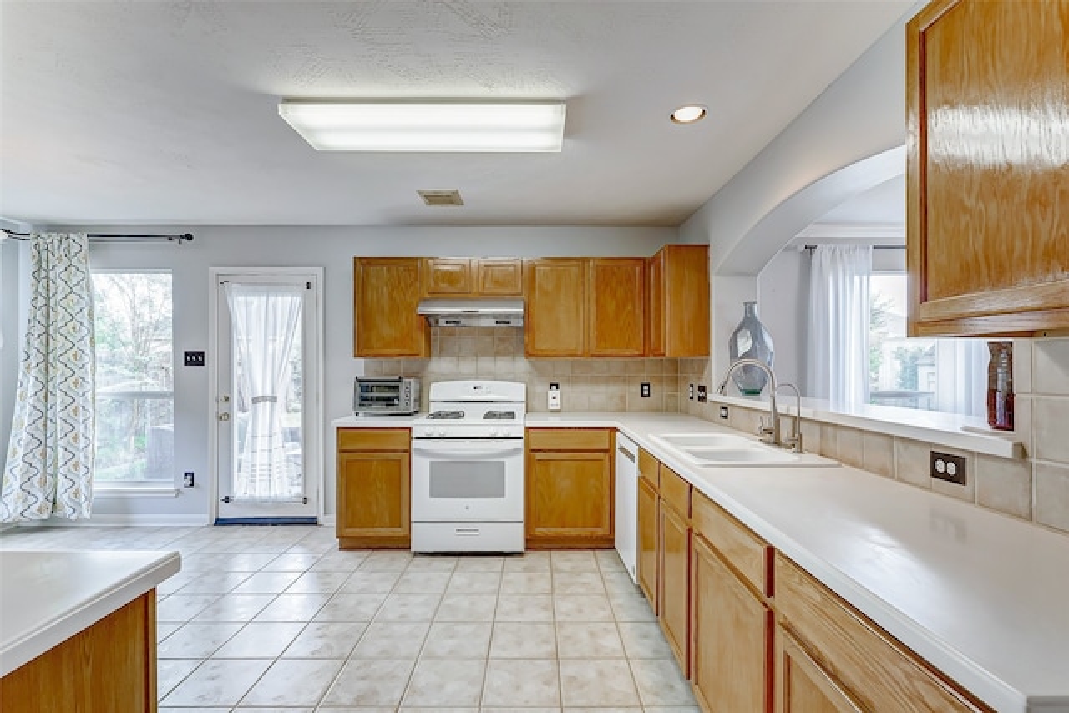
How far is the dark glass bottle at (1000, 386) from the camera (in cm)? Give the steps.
Endpoints: (1000, 341), (1000, 430)
Physical size: about 23.5 cm
Apparent size = 430 - 341 = 89 px
Focal length: about 500 px
Depth = focal length * physical size / apparent size = 500 * 23.5 / 89 = 132.0 cm
